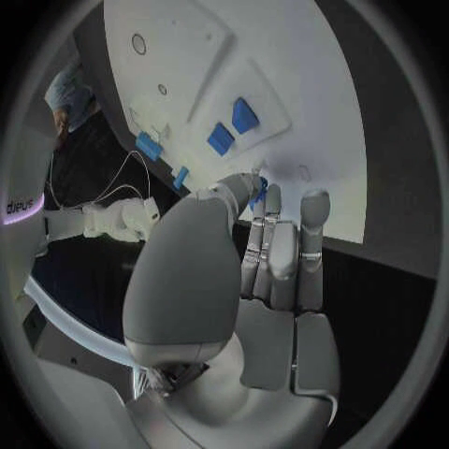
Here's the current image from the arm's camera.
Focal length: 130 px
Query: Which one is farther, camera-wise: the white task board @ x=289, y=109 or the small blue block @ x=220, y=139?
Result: the small blue block
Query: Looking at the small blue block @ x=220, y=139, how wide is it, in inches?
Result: approx. 0.8 in
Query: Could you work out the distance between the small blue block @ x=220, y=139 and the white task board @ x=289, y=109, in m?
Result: approx. 0.067 m
